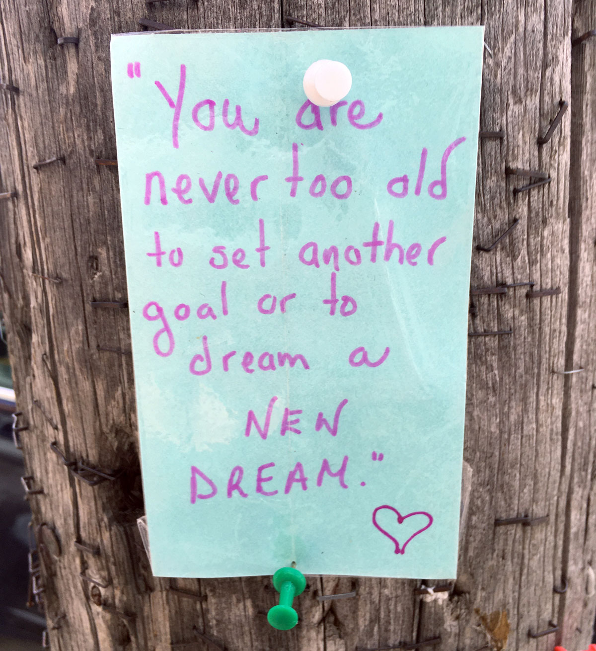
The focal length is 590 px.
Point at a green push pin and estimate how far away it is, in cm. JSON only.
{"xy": [286, 596], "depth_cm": 14.7}
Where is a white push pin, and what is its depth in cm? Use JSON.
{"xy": [327, 82], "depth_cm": 13.0}
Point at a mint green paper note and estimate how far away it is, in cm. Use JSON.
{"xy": [298, 296], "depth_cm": 14.7}
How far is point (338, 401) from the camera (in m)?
0.151
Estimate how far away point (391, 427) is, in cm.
15.2
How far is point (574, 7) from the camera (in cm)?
14.6
